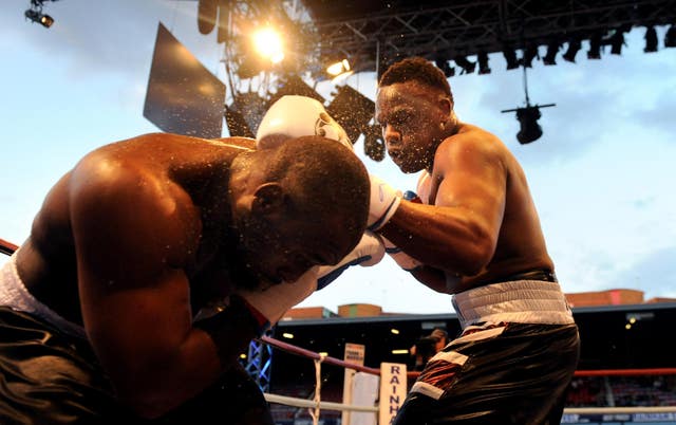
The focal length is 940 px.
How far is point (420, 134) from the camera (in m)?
2.470
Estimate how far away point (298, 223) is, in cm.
170.2
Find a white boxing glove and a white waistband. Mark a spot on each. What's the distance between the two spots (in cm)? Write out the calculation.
White boxing glove: pixel (297, 123), depth ~ 185.8 cm
White waistband: pixel (513, 303), depth ~ 218.6 cm
Gap in the image plane ~ 62.6 cm
Depth gap = 218.6 - 185.8 = 32.8 cm
Total distance = sqrt(gap in the image plane**2 + depth gap**2) = sqrt(62.6**2 + 32.8**2) = 70.7 cm
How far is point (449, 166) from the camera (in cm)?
216.7
